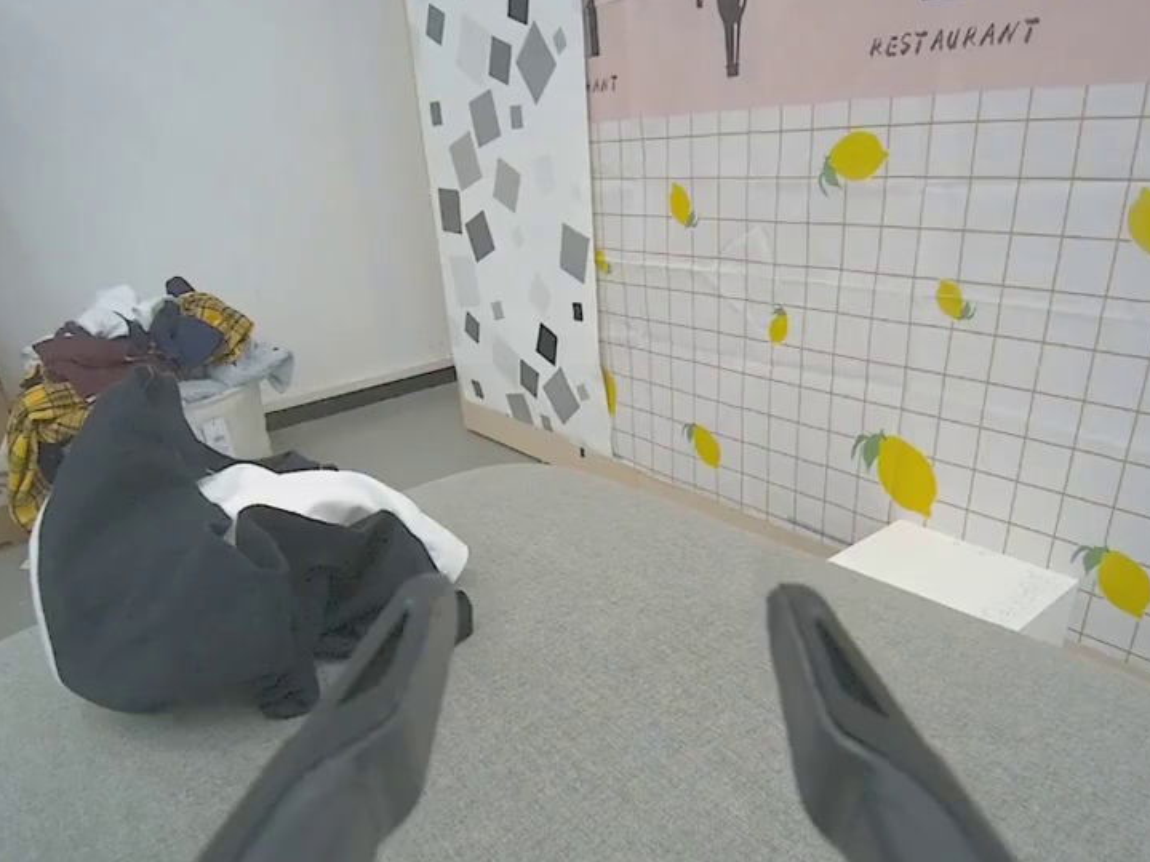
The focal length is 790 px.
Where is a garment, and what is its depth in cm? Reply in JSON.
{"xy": [194, 598], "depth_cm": 33.5}
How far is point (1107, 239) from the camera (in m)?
0.683
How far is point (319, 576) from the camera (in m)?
0.370
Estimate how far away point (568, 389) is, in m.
1.411
